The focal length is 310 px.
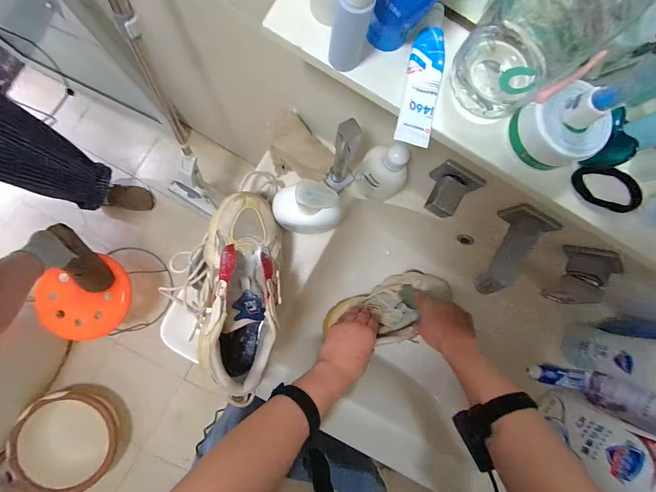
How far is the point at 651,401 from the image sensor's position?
46.1 centimetres

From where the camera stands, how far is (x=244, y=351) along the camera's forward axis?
46.8 cm

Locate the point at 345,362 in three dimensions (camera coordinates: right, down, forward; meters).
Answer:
(0.027, 0.179, 0.469)

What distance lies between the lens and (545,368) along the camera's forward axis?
0.548 meters

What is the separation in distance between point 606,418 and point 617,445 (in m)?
0.054

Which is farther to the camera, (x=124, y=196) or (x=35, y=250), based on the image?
(x=124, y=196)

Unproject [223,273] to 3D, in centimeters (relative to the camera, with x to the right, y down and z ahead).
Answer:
(-13.9, 3.6, 40.6)

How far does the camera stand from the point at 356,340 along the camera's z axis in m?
0.482

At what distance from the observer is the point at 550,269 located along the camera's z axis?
0.491m

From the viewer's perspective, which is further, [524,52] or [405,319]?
[405,319]

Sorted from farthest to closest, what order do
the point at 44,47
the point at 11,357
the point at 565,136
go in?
the point at 44,47 → the point at 11,357 → the point at 565,136

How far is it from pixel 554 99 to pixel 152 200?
4.397ft

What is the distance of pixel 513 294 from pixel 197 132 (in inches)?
48.92

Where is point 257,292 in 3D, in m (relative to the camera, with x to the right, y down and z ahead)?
(-0.104, 0.069, 0.453)

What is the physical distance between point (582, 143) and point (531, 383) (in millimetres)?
481

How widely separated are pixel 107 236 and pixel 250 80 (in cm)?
88.1

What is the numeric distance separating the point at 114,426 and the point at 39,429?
9.29 inches

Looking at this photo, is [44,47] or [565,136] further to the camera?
[44,47]

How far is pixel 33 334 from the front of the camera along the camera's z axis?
1078 millimetres

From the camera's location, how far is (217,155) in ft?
4.245

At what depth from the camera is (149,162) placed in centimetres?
125.9

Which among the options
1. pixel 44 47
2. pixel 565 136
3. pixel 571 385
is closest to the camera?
pixel 565 136

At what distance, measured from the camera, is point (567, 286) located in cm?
46.9
